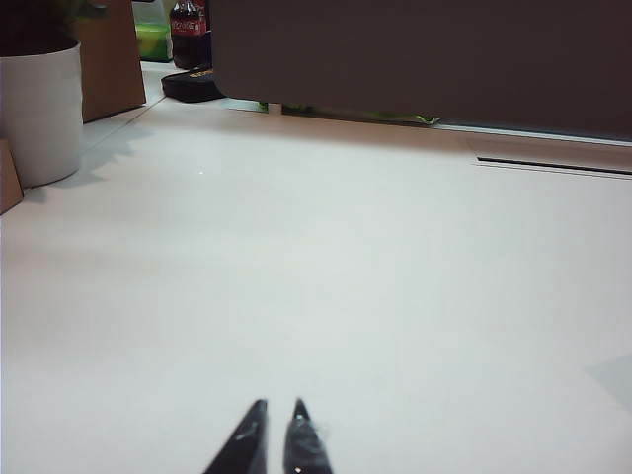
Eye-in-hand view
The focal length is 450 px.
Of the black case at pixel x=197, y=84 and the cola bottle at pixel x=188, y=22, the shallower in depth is the black case.
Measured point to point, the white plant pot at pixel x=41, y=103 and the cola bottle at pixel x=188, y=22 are 0.550 m apart.
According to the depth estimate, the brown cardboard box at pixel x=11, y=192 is 0.436 m from the camera.
